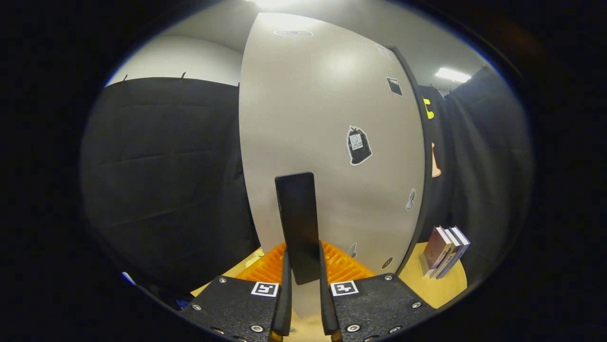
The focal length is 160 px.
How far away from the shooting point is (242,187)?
450 mm

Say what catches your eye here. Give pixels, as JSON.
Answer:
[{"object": "white cabinet door", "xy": [313, 118]}]

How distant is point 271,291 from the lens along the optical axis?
0.180ft

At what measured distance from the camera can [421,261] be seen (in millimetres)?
190
